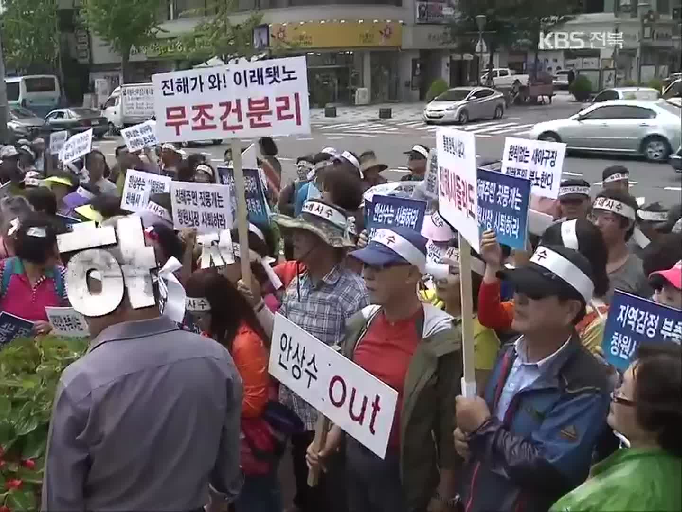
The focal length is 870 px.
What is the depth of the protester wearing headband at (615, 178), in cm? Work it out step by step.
Edges: (616, 164), (616, 189)
Real size: about 17.3 cm
Apparent size = 189 - 164 = 25 px
Distance from the camera = focal length * real size / apparent size = 870 * 17.3 / 25 = 602.0 cm
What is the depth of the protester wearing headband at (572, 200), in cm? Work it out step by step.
Edges: (574, 177), (574, 218)
Real size: about 28.0 cm
Apparent size = 218 - 177 = 41 px
Distance from the camera = focal length * real size / apparent size = 870 * 28.0 / 41 = 594.1 cm
